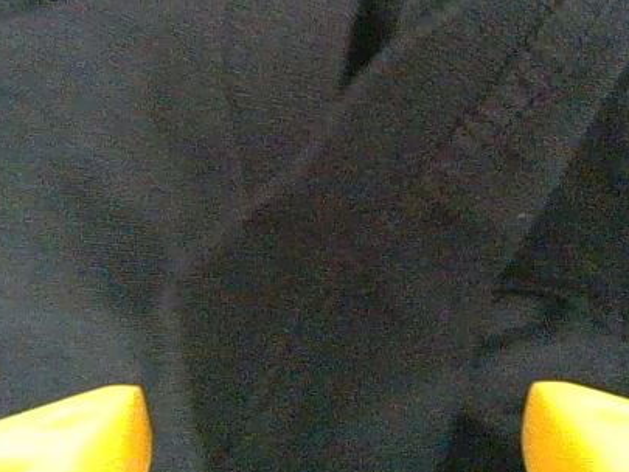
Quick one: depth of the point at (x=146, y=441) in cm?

Measured from the camera, the point at (x=146, y=441) is 10.0 cm away.

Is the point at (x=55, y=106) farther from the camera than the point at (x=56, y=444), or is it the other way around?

Of the point at (x=55, y=106) and the point at (x=56, y=444), the more remote from the camera is the point at (x=55, y=106).

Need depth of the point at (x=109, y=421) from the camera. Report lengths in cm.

The photo places the point at (x=109, y=421) at a depth of 8.2 cm.

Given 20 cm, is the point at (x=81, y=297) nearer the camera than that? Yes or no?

yes

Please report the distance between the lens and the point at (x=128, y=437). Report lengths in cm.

The camera sees the point at (x=128, y=437) at a depth of 8.9 cm.

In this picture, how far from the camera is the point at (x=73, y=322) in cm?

Seen from the camera, the point at (x=73, y=322) lies at a depth of 13.7 cm.

